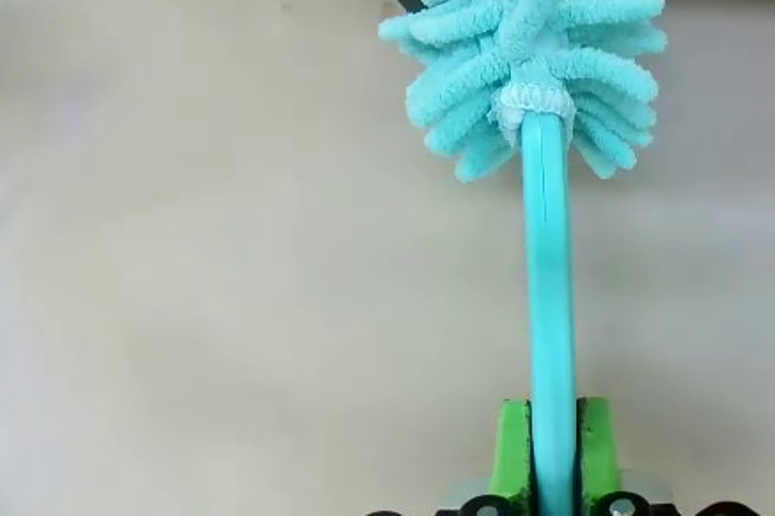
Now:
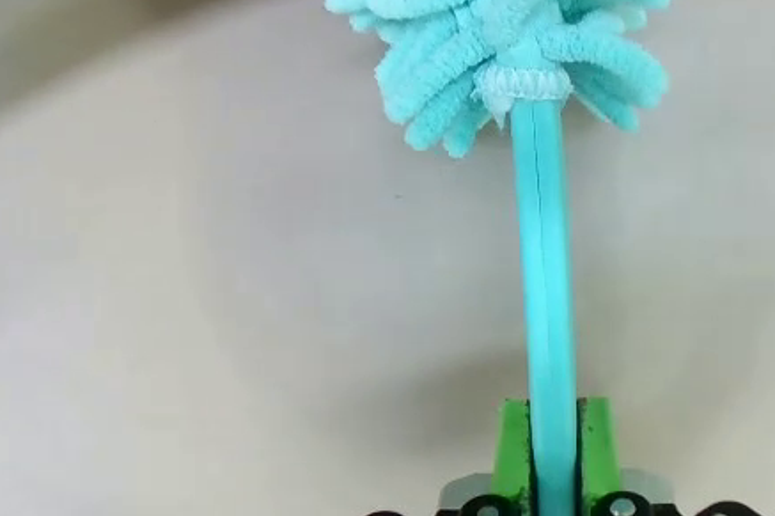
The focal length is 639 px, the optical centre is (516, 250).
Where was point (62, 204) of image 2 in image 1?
out of view
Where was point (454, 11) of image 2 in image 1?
moved
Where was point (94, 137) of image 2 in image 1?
out of view
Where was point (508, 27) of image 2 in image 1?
moved
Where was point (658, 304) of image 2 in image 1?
out of view
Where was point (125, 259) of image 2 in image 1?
out of view
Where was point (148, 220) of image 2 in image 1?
out of view
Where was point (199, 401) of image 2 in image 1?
out of view
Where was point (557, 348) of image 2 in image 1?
moved
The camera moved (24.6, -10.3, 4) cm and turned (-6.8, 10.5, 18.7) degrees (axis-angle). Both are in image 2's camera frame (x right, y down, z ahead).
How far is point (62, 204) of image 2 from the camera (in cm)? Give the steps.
Match in image 1: out of view, so can't triangulate
Depth by eye ≈ 21.1 cm
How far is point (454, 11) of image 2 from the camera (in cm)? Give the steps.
Match in image 1: it moved, so can't triangulate
Depth by eye ≈ 12.2 cm
